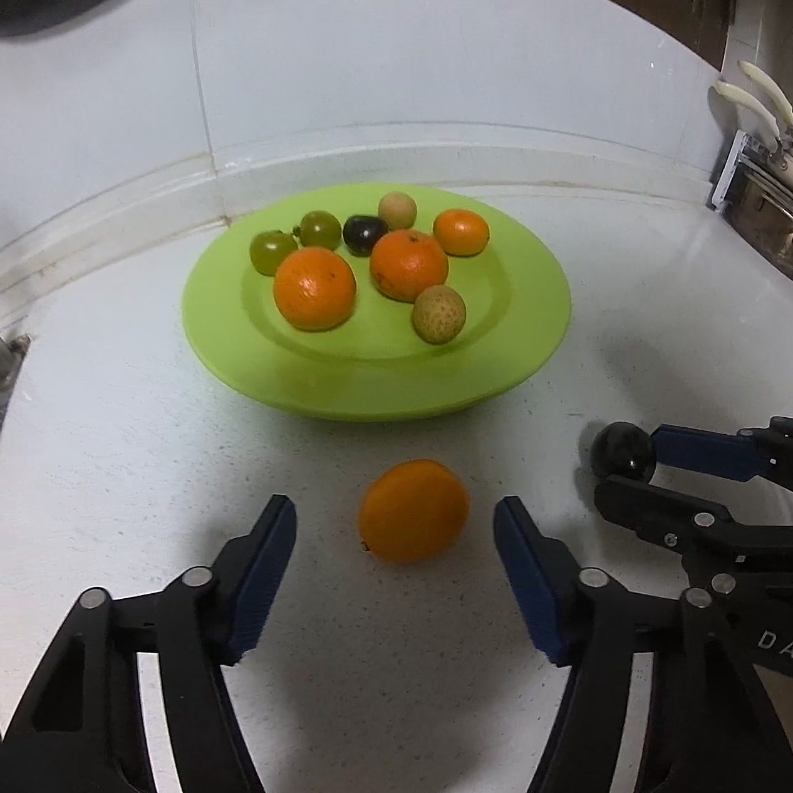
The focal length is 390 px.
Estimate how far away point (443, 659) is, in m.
0.106
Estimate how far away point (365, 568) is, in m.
0.125
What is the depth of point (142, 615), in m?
0.061
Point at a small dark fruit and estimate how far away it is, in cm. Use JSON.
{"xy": [365, 233], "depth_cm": 21.2}
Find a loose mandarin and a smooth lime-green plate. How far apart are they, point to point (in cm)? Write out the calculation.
Loose mandarin: at (413, 510), depth ≈ 11.3 cm
Smooth lime-green plate: at (531, 330), depth ≈ 17.6 cm
Difference in the image plane ≈ 9.0 cm
Depth difference = 17.6 − 11.3 = 6.3 cm
Straight-line distance = √(difference in the image plane² + depth difference²) = √(9.0² + 6.3²) = 11.0 cm
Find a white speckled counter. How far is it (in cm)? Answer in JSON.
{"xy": [149, 449], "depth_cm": 14.8}
